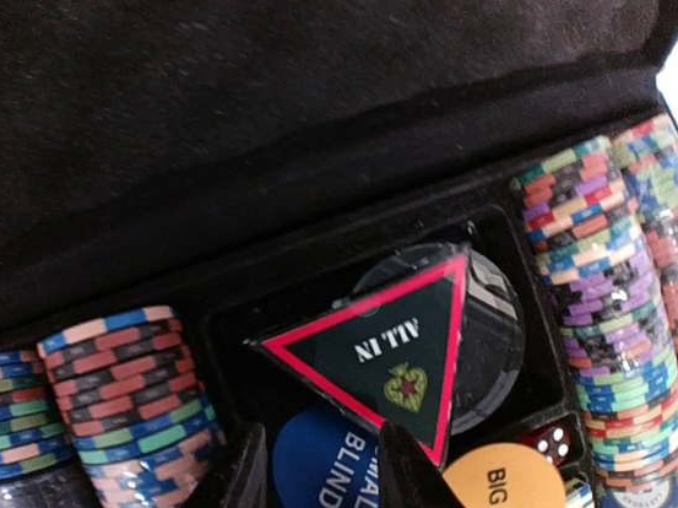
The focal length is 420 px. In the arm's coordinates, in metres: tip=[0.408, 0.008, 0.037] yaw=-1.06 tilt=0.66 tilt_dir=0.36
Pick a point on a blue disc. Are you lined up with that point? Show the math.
Blue disc: at (324, 459)
Where the gripper would land if lowered vertically: (317, 423)
Error right in the image ≈ 0.001 m
Error up in the image ≈ -0.010 m
Image right, in the arm's axes = (cos(yaw), sin(yaw)) = (cos(-1.06), sin(-1.06)) = (0.489, -0.872)
Image up, in the arm's axes = (-sin(yaw), cos(yaw)) = (0.872, 0.489)
Move = error right × image right + error up × image up = 0.001 × (0.489, -0.872) + (-0.010) × (0.872, 0.489) = (-0.008, -0.006) m
Goal = tip + move = (0.408, 0.008) + (-0.008, -0.006) = (0.400, 0.002) m
Distance to move = √((-0.008)² + (-0.006)²) = 0.010 m
Lined up (within 0.02 m)? 0.010 < 0.02, so yes
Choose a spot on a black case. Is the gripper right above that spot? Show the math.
Black case: at (207, 130)
Where the gripper would land if lowered vertically: (317, 423)
Error right in the image ≈ -0.028 m
Error up in the image ≈ 0.072 m
Image right, in the arm's axes = (cos(yaw), sin(yaw)) = (cos(-1.06), sin(-1.06)) = (0.489, -0.872)
Image up, in the arm's axes = (-sin(yaw), cos(yaw)) = (0.872, 0.489)
Move = error right × image right + error up × image up = -0.028 × (0.489, -0.872) + 0.072 × (0.872, 0.489) = (0.049, 0.060) m
Goal = tip + move = (0.408, 0.008) + (0.049, 0.060) = (0.457, 0.068) m
Distance to move = √(0.049² + 0.060²) = 0.077 m
Lined up (within 0.02 m)? 0.077 ≥ 0.02, so no
